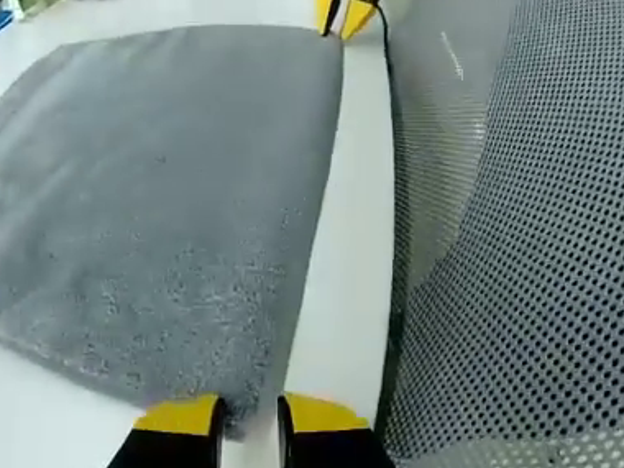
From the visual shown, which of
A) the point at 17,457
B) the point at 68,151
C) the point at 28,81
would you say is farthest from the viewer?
the point at 28,81

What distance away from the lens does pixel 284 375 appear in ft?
0.450

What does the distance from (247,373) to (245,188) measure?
0.326ft

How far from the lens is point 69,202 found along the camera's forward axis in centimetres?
17.6

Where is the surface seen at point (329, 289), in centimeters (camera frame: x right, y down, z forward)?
(0.8, 2.6, 16.1)

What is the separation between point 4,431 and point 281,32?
1.287 ft

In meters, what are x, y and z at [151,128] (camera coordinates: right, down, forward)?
(-0.109, -0.074, 0.215)

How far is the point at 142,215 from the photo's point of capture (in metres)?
0.173

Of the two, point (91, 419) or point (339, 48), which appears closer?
point (91, 419)

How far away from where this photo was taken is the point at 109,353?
131 millimetres

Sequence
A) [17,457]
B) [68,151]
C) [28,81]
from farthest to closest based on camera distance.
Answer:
[28,81] → [68,151] → [17,457]

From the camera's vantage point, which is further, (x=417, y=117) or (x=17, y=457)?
(x=417, y=117)

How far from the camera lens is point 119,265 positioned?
15.6 centimetres

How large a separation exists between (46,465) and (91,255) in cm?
11.4

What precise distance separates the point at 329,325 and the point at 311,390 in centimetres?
3.0

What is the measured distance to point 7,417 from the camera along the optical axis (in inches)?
4.08

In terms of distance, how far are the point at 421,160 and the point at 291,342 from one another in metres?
0.136

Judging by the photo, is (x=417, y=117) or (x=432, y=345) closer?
(x=432, y=345)

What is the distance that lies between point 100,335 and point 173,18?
383 mm

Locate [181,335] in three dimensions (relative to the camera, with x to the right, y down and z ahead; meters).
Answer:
(-0.056, 0.045, 0.140)

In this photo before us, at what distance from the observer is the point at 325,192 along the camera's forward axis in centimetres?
19.3

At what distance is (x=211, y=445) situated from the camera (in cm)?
7.6

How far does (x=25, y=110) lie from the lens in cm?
24.1
